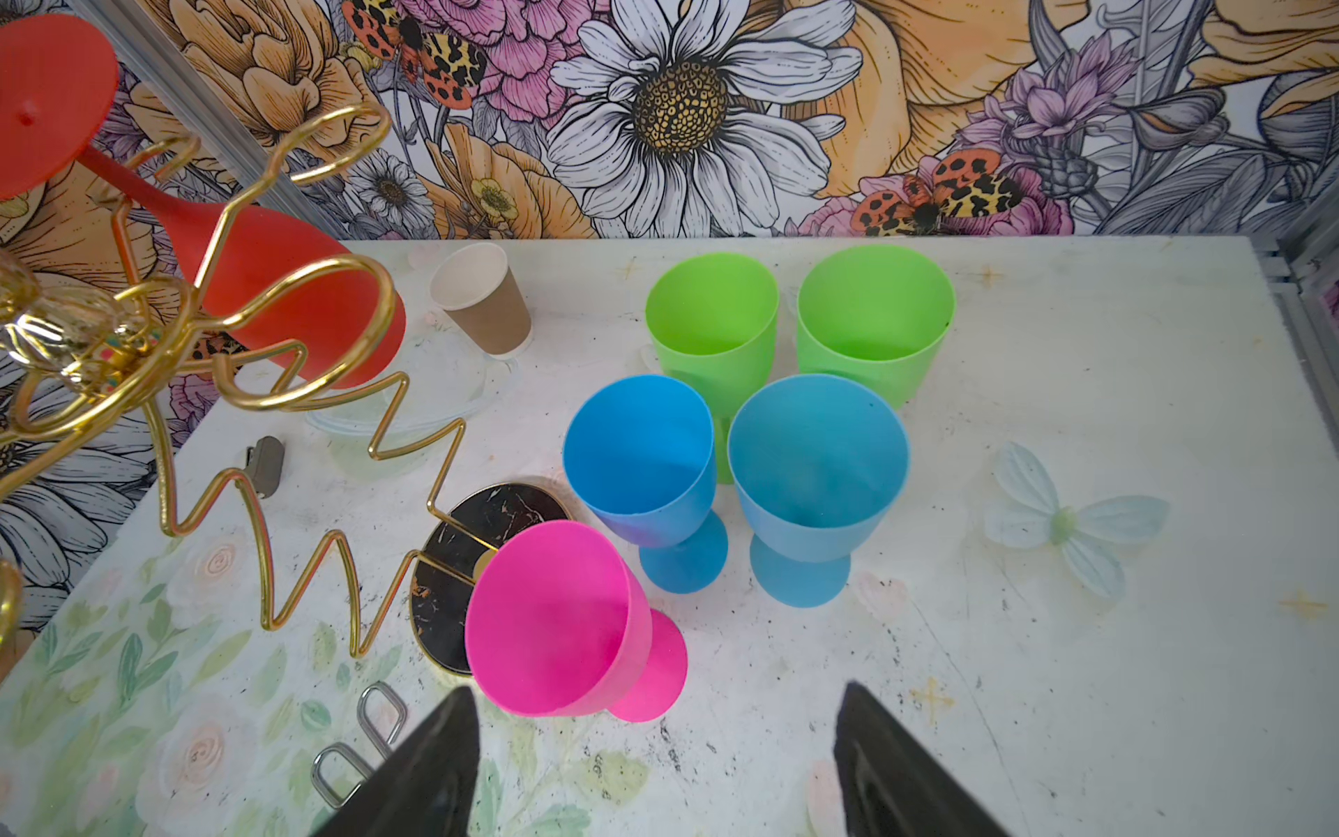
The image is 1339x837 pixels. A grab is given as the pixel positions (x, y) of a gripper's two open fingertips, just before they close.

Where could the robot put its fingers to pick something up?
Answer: [[459, 336], [526, 280]]

